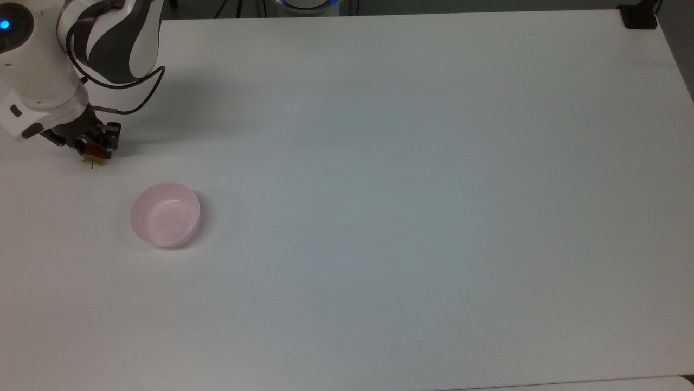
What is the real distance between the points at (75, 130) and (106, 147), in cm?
10.5
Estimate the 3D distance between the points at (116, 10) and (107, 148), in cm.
31.1
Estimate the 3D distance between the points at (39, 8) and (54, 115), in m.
0.160
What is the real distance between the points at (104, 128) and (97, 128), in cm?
1.2
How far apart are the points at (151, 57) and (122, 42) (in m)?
0.050
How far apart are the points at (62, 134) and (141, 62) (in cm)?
22.1
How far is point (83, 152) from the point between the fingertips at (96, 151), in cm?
2.2
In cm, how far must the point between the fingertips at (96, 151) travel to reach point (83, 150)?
2.3
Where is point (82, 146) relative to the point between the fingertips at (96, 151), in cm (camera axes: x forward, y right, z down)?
-1.7, -1.8, -0.9
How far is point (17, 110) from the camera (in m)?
0.714
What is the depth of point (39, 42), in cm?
62.0
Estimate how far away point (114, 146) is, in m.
0.883
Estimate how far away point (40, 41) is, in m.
0.621
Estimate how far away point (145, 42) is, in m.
0.681
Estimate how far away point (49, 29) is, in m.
0.645
